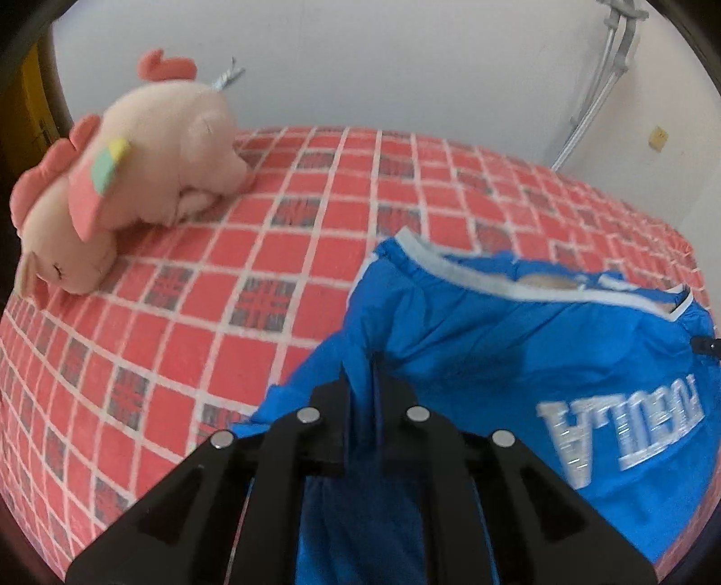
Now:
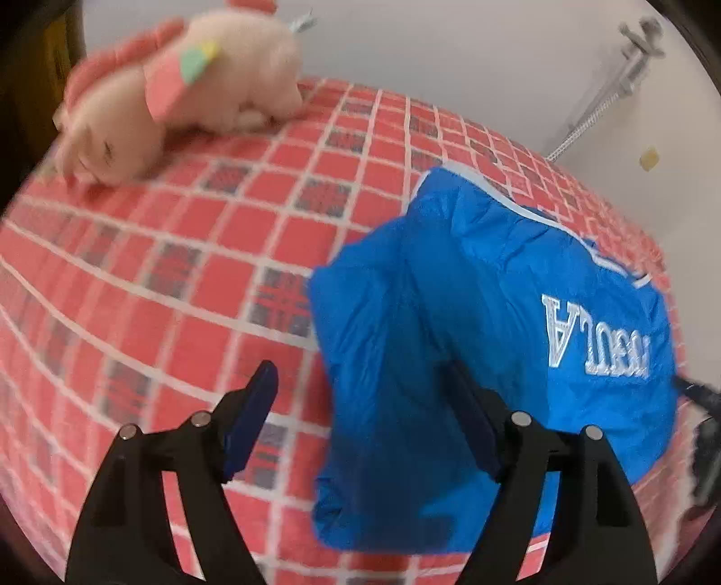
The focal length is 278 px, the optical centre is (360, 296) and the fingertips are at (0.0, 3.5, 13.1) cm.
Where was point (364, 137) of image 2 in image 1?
[319, 201]
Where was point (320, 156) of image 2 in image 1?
[263, 242]
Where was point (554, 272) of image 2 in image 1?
[571, 361]
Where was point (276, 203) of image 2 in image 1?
[210, 319]
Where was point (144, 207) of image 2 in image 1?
[102, 323]
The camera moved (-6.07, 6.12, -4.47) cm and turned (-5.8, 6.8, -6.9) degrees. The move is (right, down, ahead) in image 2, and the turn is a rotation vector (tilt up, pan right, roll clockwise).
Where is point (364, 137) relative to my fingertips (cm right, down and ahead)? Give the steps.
Match in image 1: (319, 201)
Lens distortion: noticeable, but triangulation still works here
Without the rotation = (319, 201) rotated by (5.8, -6.8, 6.9) degrees = (296, 159)
Shift in x = 296 - 364 = -68 px
Pixels from centre = 296 - 360 = -64 px
Depth = (focal length * move right - pixels from centre * move ahead) / shift = (278 * (-6.07) - (-64) * (-4.47)) / (-68) = (-1687.46 - 286.08) / (-68) = -1973.54 / (-68) = 29.0 cm
Right of the camera ≈ 0.4 cm
Down from the camera ≈ -18.8 cm
From the fingertips = (right, down, depth) - fingertips = (0.4, -18.8, 29.0) - (0.0, 3.5, 13.1) = (0.4, -22.3, 15.9) cm
Would the fingertips close on that exact spot? no
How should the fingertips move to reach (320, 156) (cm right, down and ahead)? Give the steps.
Match in image 1: (263, 242)
Lens distortion: noticeable, but triangulation still works here
Without the rotation = (263, 242) rotated by (5.8, -6.8, 6.9) degrees = (231, 194)
Shift in x = 231 - 320 = -89 px
Pixels from centre = 231 - 360 = -129 px
Depth = (focal length * move right - pixels from centre * move ahead) / shift = (278 * (-6.07) - (-129) * (-4.47)) / (-89) = (-1687.46 - 576.63) / (-89) = -2264.09 / (-89) = 25.4 cm
Right of the camera ≈ -4.1 cm
Down from the camera ≈ -14.1 cm
From the fingertips = (right, down, depth) - fingertips = (-4.1, -14.1, 25.4) - (0.0, 3.5, 13.1) = (-4.1, -17.6, 12.3) cm
Would the fingertips close on that exact spot? no
